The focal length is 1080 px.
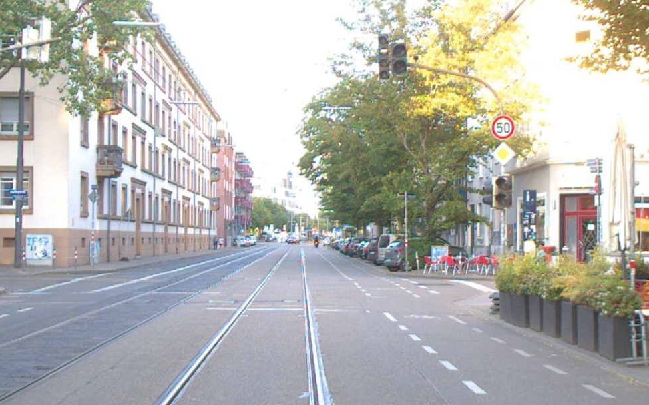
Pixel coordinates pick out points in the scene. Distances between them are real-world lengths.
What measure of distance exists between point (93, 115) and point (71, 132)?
460 cm

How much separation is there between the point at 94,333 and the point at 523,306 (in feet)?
28.4

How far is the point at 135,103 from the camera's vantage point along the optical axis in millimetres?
65756

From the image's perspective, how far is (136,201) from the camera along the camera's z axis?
67.7m

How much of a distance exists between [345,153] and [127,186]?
14402mm

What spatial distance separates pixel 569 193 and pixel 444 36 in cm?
976

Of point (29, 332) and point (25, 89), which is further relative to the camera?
point (25, 89)

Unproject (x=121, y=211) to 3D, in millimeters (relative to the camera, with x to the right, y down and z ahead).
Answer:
(-11485, 479, 60916)

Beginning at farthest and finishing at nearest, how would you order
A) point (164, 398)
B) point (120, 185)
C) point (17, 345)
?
point (120, 185), point (17, 345), point (164, 398)

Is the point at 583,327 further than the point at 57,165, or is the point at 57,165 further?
the point at 57,165

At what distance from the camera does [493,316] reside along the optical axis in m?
20.1

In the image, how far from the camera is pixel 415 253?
163ft

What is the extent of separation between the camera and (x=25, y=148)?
45006 millimetres

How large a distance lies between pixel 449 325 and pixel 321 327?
7.52 feet

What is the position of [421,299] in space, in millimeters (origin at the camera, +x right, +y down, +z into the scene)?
(2217, 2096, 24489)

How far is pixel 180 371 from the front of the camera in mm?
11153

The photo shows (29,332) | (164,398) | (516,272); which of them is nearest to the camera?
(164,398)

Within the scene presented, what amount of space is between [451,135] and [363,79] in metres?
4.62

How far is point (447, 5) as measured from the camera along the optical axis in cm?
4546

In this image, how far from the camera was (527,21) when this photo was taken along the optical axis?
162 feet

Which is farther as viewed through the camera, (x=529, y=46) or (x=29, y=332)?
(x=529, y=46)

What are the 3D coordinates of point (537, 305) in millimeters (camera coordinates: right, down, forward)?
(3888, 1787, 19610)

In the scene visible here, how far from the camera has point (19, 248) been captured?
48435mm
